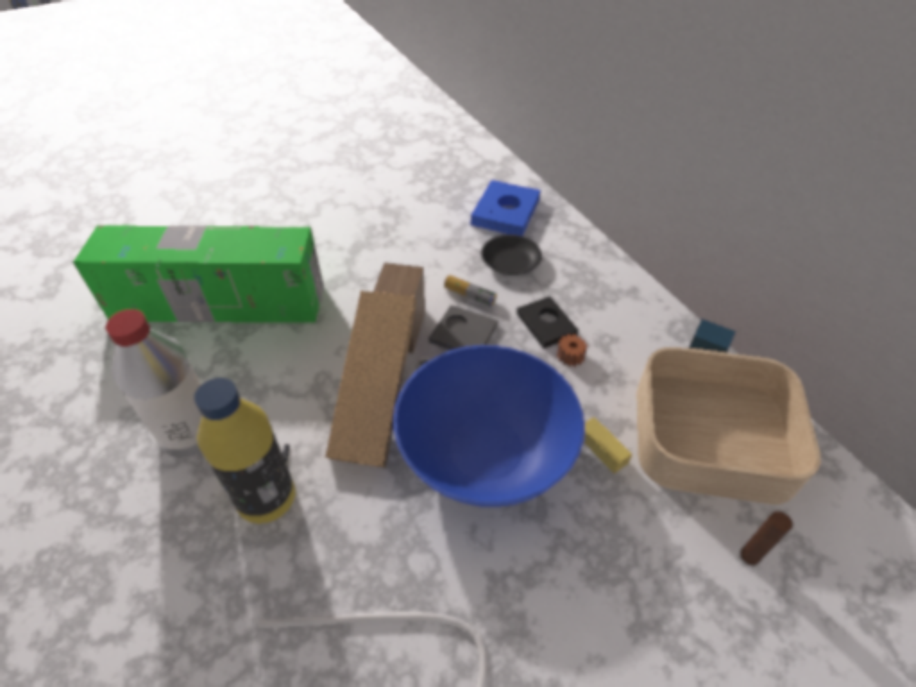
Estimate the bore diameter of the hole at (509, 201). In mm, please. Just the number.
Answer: 34
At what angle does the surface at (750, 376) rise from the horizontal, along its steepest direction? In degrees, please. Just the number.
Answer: 89
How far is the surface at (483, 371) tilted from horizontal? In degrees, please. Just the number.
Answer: 58
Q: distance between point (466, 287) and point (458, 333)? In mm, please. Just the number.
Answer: 69
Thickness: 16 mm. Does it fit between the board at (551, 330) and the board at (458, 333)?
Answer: Yes.
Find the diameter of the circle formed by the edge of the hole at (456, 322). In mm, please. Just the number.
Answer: 25
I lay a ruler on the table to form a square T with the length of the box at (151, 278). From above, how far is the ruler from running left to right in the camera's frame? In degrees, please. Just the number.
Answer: 90
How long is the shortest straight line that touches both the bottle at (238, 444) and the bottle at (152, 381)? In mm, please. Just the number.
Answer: 57
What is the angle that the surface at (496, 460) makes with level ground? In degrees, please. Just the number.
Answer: 0
